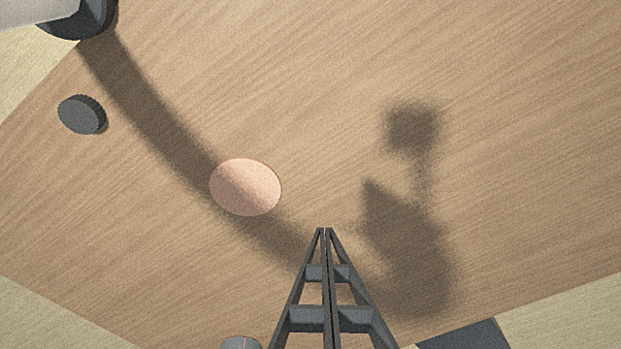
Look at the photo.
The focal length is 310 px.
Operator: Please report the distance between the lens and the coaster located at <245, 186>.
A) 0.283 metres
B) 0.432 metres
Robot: B
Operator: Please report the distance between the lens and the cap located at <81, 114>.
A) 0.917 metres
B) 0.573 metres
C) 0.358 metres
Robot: C
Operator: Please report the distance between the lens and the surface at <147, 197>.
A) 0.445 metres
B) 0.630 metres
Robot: A
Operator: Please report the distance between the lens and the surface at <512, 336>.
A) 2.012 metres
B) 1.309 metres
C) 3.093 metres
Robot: A
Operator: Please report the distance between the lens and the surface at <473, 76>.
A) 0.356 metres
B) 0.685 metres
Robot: A
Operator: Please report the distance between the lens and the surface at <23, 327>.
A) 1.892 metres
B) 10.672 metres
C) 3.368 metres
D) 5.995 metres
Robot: A
